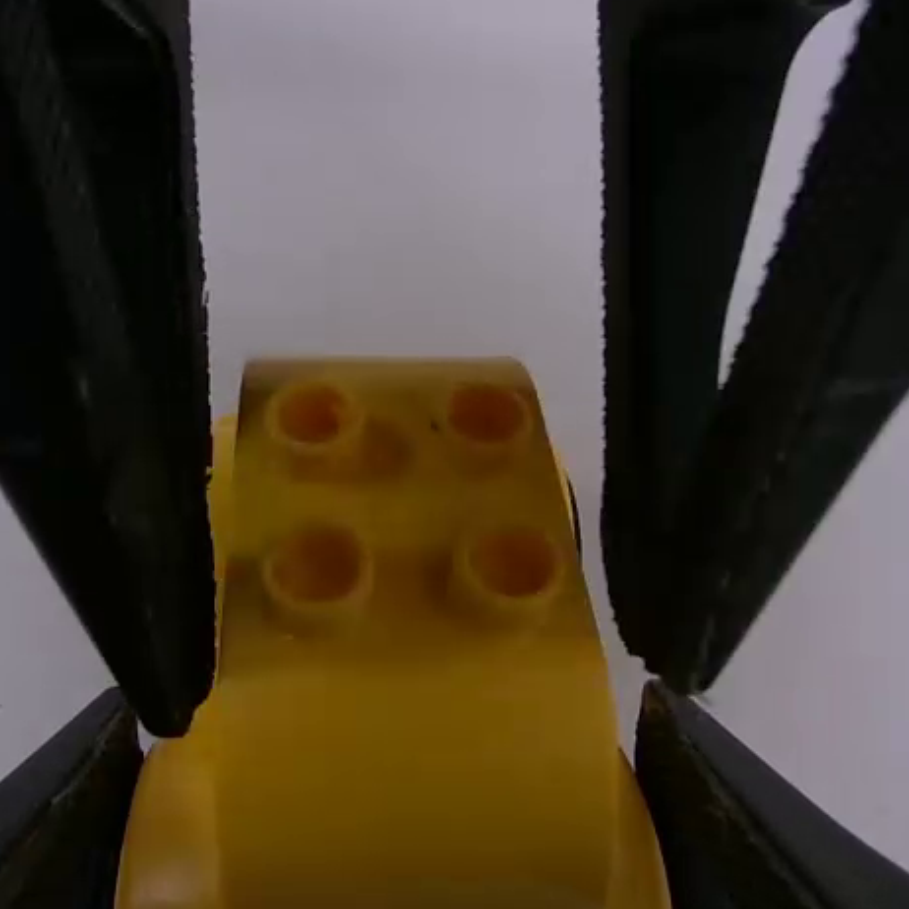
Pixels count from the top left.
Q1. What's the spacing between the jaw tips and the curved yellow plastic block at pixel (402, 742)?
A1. Something like 3.6 cm.

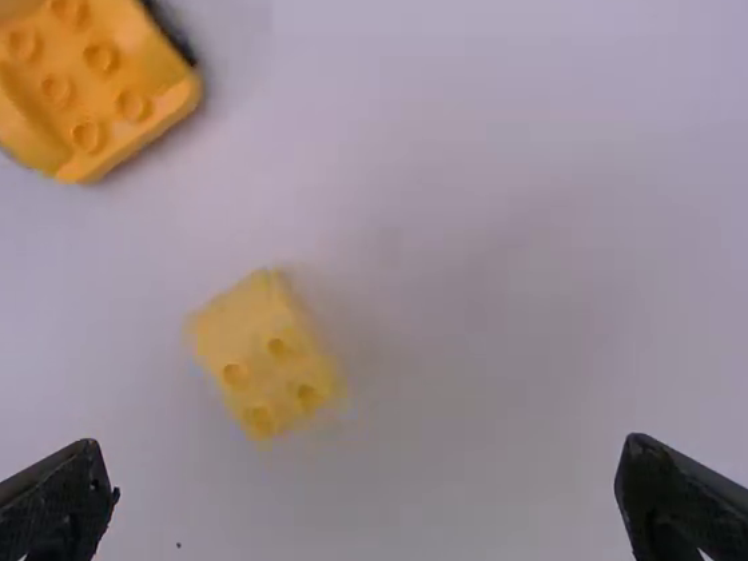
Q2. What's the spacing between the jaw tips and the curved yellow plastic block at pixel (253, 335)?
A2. Something like 7.4 cm.

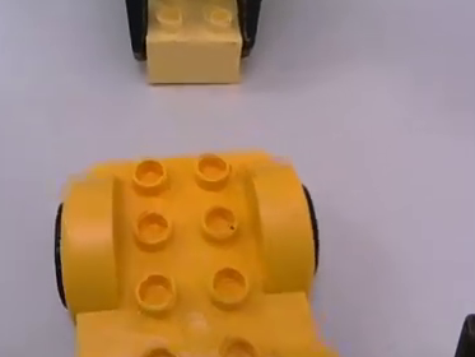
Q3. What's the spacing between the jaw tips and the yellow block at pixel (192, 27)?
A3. Something like 11.3 cm.

